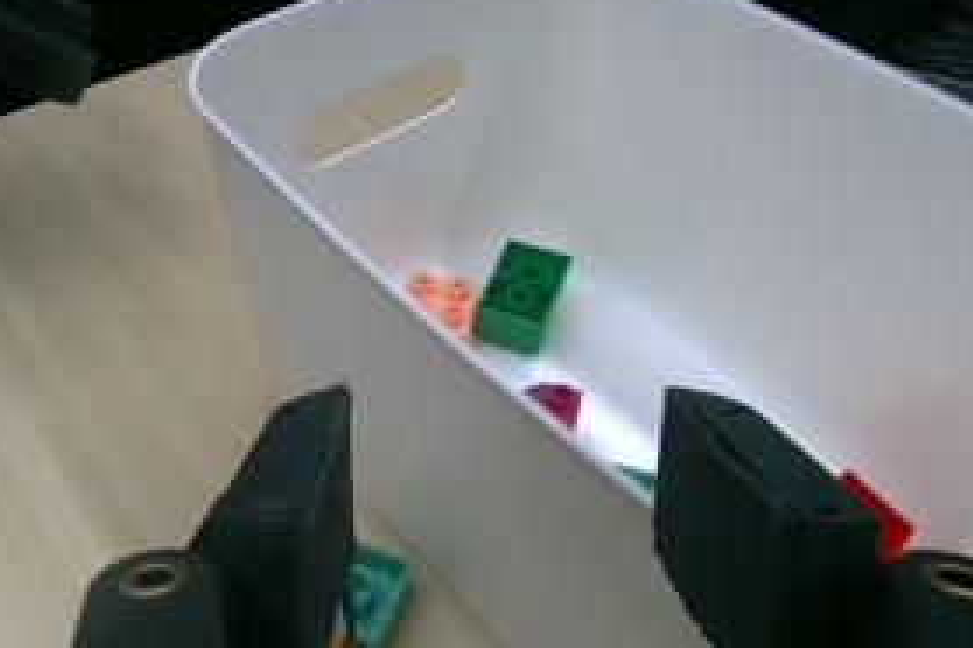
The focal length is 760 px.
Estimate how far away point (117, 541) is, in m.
0.29
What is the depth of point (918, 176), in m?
0.24
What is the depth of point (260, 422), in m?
0.32
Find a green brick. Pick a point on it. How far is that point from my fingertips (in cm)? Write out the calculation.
Where the fingertips would meet: at (500, 439), depth ≈ 11.2 cm
Green brick: at (523, 292), depth ≈ 34.1 cm
Ahead = object depth - fingertip depth = 34.1 - 11.2 = 22.9 cm
Right of the fingertips ≈ 2.9 cm
Down from the fingertips ≈ -5.2 cm
Distance = sqrt(ahead^2 + right^2 + down^2) = sqrt(22.9^2 + 2.9^2 + (-5.2)^2) = 23.7 cm
